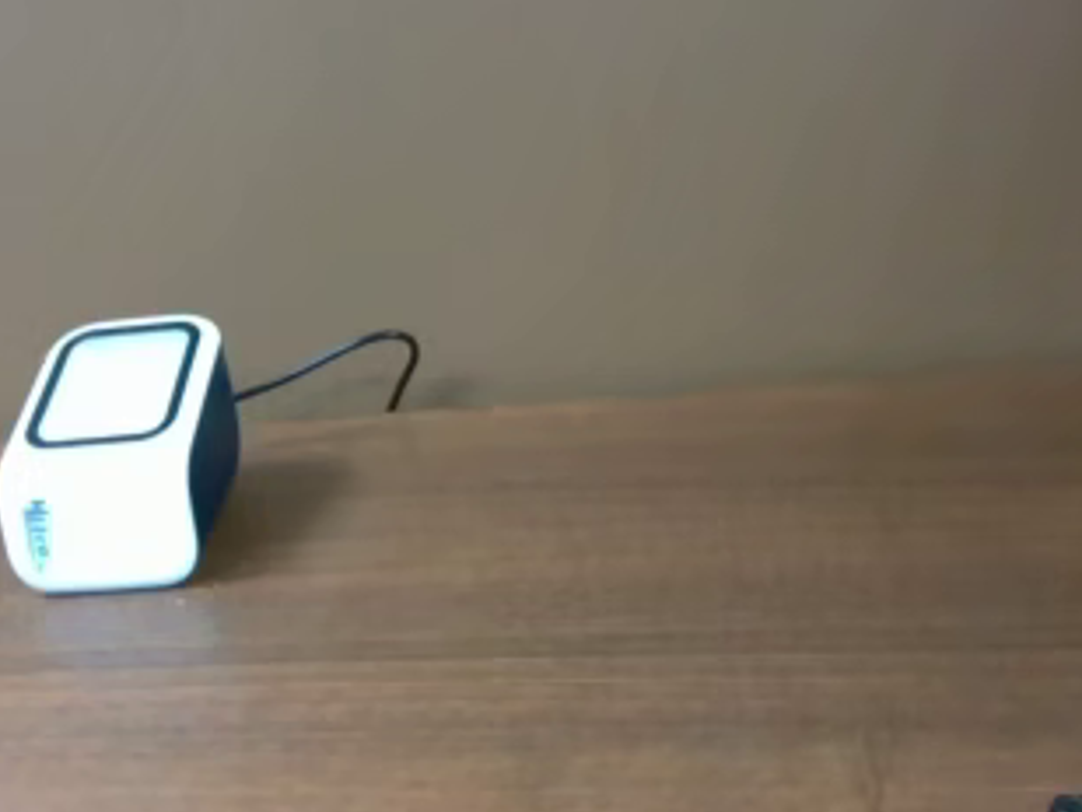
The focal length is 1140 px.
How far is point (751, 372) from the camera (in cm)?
63.6
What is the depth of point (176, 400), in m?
0.515
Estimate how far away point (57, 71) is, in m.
0.602
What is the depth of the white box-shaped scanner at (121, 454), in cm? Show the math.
True size ~ 10.3 cm
Opposite edges: (2, 461), (236, 448)
Size in pixels = sqrt((236 - 2)**2 + (461 - 448)**2) = 234 px
Depth = focal length * true size / size in pixels = 1140 * 10.3 / 234 = 50.2 cm
